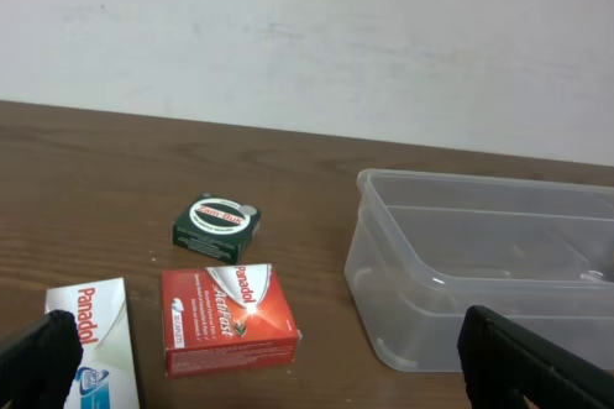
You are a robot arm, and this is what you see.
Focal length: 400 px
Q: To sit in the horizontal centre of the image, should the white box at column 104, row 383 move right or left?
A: right
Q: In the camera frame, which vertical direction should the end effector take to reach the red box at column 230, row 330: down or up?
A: down
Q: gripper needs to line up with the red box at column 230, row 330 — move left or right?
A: left
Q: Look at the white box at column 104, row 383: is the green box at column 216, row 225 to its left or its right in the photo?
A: right
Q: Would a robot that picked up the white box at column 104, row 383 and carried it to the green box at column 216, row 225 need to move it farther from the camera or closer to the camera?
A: farther
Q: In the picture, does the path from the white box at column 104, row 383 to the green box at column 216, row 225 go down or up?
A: up
